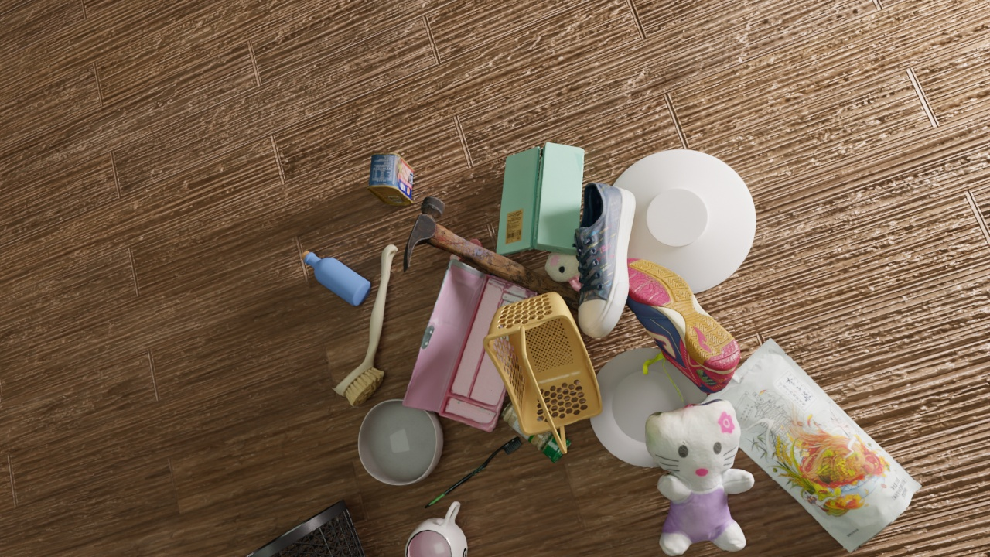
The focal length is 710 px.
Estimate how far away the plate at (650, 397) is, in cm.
105.2
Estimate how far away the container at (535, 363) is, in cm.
99.5
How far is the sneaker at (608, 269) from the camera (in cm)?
102.8
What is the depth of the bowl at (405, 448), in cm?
111.1
